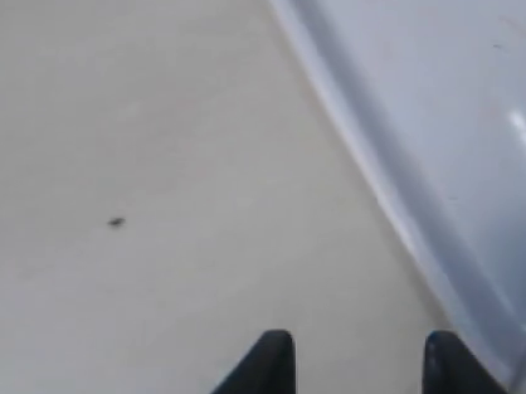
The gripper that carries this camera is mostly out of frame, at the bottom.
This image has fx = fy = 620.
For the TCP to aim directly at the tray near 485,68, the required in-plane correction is 4.4cm right and 4.2cm up.
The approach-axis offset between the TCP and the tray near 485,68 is 12.1cm.
